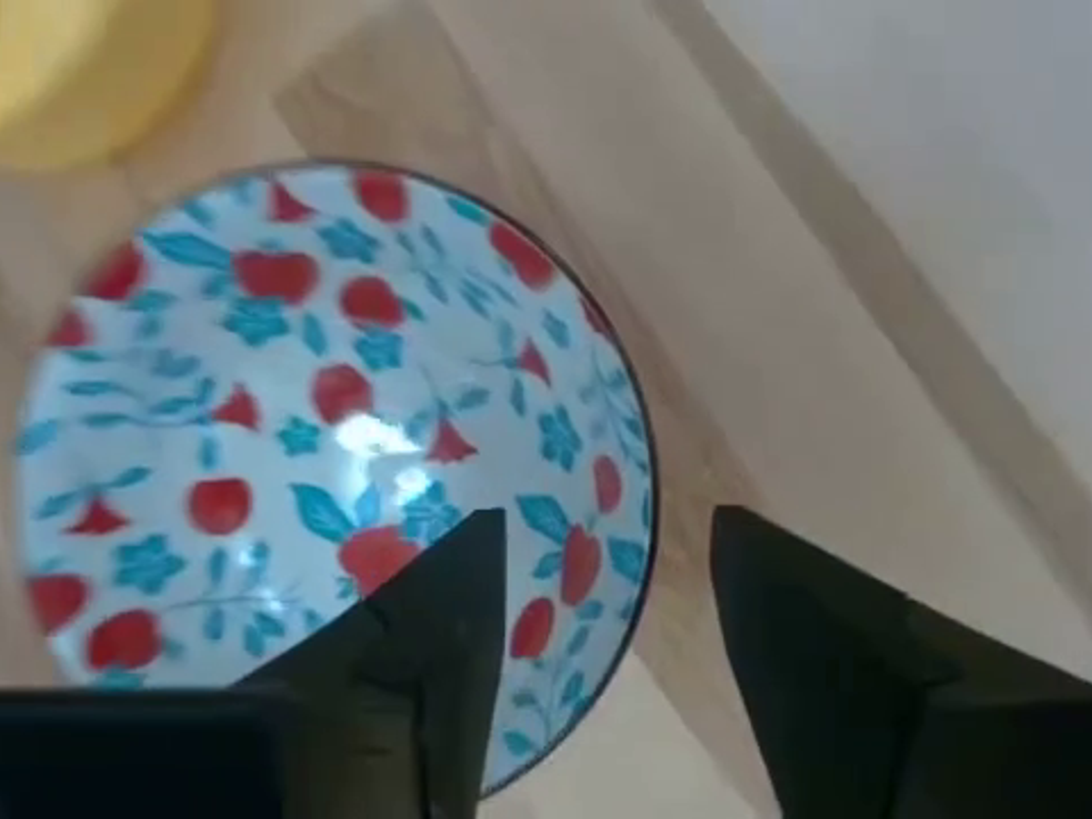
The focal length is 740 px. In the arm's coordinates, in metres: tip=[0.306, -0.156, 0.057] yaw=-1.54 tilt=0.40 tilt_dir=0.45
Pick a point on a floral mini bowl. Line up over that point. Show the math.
Floral mini bowl: pixel (333, 374)
Going straight down, the gripper lands at: (628, 524)
Error right in the picture ≈ -0.070 m
Error up in the picture ≈ 0.029 m
Picture right, in the arm's axes = (cos(yaw), sin(yaw)) = (cos(-1.54), sin(-1.54)) = (0.031, -1.000)
Picture up, in the arm's axes = (-sin(yaw), cos(yaw)) = (1.000, 0.031)
Move = error right · picture right + error up · picture up = -0.070 · (0.031, -1.000) + 0.029 · (1.000, 0.031) = (0.027, 0.071) m
Target = tip + move = (0.306, -0.156) + (0.027, 0.071) = (0.333, -0.085) m
Distance to move = √(0.027² + 0.071²) = 0.076 m
Lined up to begin with (within 0.02 m)? 0.076 ≥ 0.02, so no
